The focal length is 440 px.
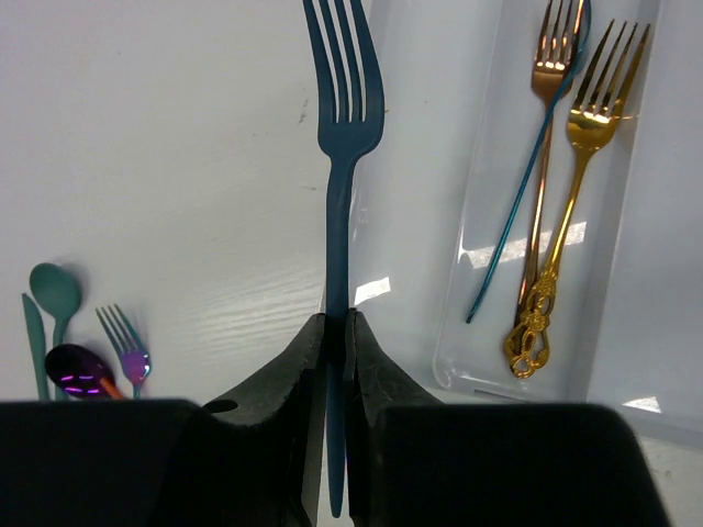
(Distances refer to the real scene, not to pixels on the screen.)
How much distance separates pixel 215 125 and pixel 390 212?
147 mm

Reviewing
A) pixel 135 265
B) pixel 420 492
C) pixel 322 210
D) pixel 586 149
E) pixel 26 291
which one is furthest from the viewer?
pixel 26 291

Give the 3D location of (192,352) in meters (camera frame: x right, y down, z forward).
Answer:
(-0.116, 0.063, 0.313)

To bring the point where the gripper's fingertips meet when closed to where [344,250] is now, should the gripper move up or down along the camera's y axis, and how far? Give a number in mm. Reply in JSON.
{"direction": "up", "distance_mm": 24}

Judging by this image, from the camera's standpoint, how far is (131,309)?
1.075 ft

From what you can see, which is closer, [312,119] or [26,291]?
[312,119]

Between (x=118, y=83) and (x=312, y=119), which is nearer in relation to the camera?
(x=312, y=119)

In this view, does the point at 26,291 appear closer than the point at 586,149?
No

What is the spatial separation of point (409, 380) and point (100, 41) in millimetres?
400

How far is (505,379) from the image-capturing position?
0.260 meters

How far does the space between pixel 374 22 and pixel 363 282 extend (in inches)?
6.91

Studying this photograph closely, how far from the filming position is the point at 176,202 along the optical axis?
323 mm

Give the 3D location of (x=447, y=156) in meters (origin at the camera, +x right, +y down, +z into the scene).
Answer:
(0.060, -0.070, 0.276)

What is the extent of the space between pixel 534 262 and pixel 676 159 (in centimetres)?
9.8

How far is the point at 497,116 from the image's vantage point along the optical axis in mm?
269

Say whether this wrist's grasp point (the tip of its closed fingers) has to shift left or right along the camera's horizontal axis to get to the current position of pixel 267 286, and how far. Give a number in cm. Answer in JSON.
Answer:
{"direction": "left", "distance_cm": 5.5}

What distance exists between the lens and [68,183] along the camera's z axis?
35.0 cm

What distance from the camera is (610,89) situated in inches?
9.68

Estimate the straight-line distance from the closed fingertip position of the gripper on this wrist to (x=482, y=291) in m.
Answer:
0.142

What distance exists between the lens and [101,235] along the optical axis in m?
0.339

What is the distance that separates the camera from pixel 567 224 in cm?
25.1

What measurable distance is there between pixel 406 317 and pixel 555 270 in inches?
3.62

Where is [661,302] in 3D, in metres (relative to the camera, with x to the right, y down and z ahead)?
(0.175, 0.020, 0.244)

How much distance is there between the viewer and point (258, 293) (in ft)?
0.998

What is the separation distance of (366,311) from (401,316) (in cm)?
2.3

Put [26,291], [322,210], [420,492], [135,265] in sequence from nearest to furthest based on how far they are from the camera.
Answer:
[420,492] < [322,210] < [135,265] < [26,291]

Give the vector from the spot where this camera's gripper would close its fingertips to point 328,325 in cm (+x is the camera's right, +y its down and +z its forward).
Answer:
(-0.2, -0.1, -1.6)
